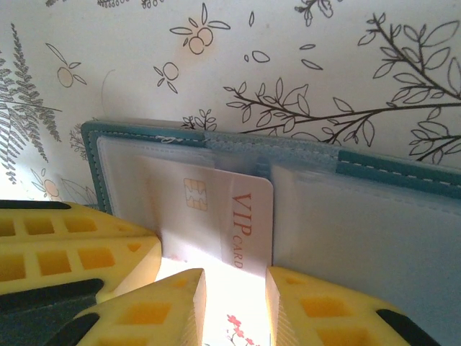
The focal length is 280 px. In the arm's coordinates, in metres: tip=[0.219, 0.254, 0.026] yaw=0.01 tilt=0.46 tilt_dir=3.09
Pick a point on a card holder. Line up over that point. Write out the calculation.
Card holder: pixel (145, 132)
Spot straight below the gripper: (247, 262)
Offset right in the image ~ -0.042 m
Offset up in the image ~ 0.043 m
Image right, in the arm's axes = (cos(yaw), sin(yaw)) = (cos(0.01), sin(0.01)) = (1.000, 0.010)
Image up, in the arm's axes = (-sin(yaw), cos(yaw)) = (-0.010, 1.000)
Move = offset right * image right + offset up * image up = -0.042 * (1.000, 0.010) + 0.043 * (-0.010, 1.000) = (-0.042, 0.043) m
Target = tip + move = (0.219, 0.254) + (-0.042, 0.043) = (0.177, 0.297) m
Length of the move = sqrt((-0.042)**2 + 0.043**2) = 0.060 m
Lined up to begin with (within 0.02 m)? 0.060 >= 0.02, so no
